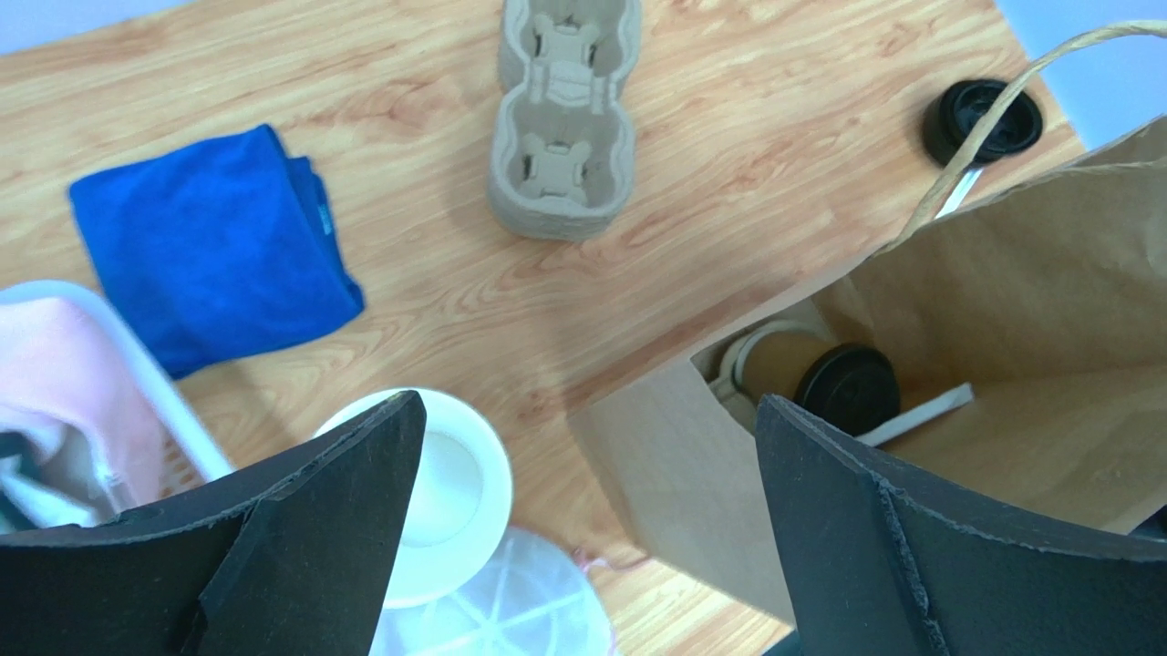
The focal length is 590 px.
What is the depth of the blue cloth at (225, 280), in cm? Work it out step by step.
True size ~ 16.5 cm
Opposite edges: (185, 147), (248, 355)
Size in the image = sqrt((248 - 185)**2 + (355 - 147)**2) = 217 px
Depth = focal length * true size / size in the image = 590 * 16.5 / 217 = 44.9 cm
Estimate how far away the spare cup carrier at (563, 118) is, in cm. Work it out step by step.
True size ~ 10.0 cm
Opposite edges: (497, 115), (630, 121)
Size in the image = sqrt((630 - 497)**2 + (121 - 115)**2) = 133 px
Depth = focal length * true size / size in the image = 590 * 10.0 / 133 = 44.4 cm
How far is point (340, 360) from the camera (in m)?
0.462
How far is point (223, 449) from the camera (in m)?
0.434
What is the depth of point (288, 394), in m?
0.450
